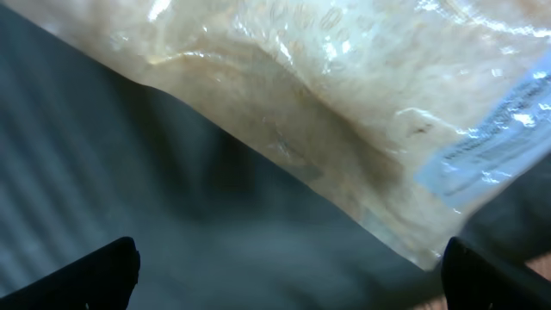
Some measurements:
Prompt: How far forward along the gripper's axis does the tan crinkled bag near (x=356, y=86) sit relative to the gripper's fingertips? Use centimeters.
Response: 5.3

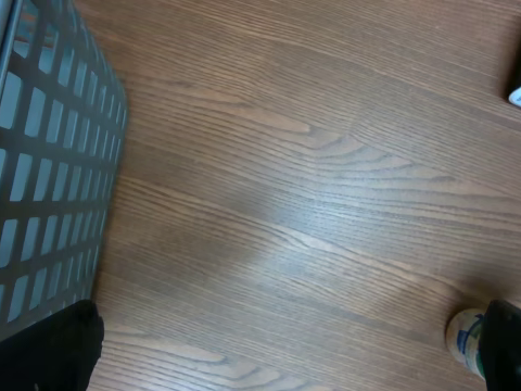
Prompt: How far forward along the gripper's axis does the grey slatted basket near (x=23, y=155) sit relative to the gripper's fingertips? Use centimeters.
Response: 10.1

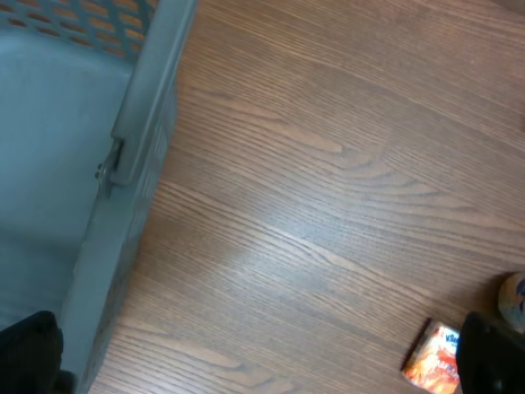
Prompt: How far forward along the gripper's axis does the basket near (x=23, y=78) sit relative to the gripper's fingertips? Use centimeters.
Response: 35.6

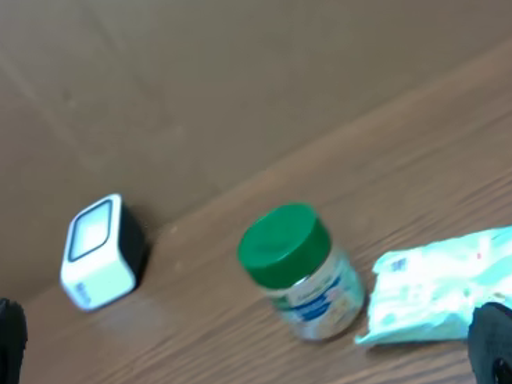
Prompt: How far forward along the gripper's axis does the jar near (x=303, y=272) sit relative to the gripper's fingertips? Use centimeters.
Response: 17.2

